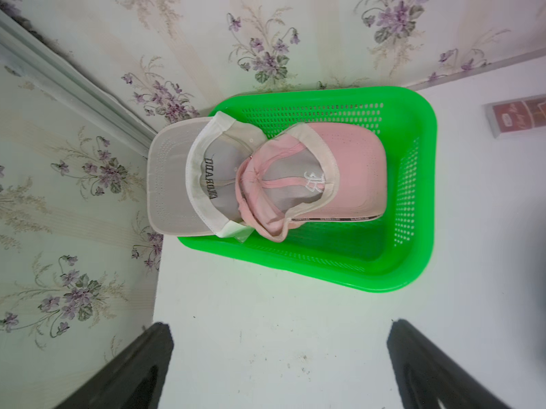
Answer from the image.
[request] Which side would I find the pale pink cap at 315,173 on relative to my fingers, left or right?
[reply] Right
[request] How far forward until the jaws are level with the pale pink cap at 315,173?
[reply] Roughly 32.2 centimeters
[request] Estimate how far from the lens the green basket at 370,256 is.
[reply] Roughly 35.0 centimeters
